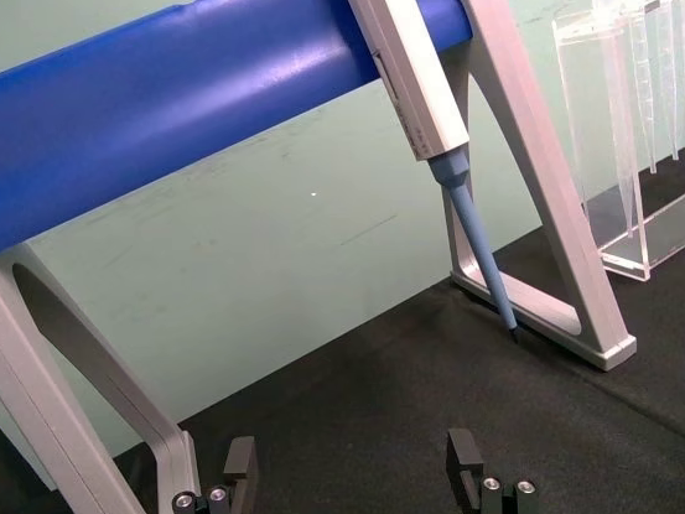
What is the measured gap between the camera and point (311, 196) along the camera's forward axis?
0.714 m

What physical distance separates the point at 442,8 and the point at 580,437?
24.3cm

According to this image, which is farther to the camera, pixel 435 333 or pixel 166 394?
pixel 166 394

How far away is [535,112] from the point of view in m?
0.268

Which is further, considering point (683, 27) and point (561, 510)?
point (683, 27)

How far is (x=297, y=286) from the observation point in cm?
75.3

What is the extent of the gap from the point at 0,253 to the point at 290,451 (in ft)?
0.719

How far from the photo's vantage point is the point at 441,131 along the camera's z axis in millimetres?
230

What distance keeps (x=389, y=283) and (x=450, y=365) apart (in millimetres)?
461

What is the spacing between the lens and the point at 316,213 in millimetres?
725

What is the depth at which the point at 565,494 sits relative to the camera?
245mm

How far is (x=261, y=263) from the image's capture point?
718 millimetres

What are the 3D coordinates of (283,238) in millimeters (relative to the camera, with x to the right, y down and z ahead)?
(-88, -27, 718)

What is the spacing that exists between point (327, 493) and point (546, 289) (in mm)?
225

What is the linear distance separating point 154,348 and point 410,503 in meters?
0.529

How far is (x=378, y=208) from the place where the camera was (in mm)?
761

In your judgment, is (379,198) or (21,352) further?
(379,198)

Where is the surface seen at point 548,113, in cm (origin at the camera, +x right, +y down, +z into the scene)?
(11.3, -7.9, 27.0)

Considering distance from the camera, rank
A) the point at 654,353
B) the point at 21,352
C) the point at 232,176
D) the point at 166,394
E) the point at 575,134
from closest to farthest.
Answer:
the point at 21,352
the point at 654,353
the point at 575,134
the point at 232,176
the point at 166,394

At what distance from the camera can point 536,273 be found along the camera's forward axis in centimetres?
40.8

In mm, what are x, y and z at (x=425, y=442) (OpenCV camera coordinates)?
(52, 116, 304)

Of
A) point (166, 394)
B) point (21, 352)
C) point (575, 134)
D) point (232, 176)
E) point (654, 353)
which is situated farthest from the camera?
point (166, 394)

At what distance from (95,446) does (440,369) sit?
0.752 ft
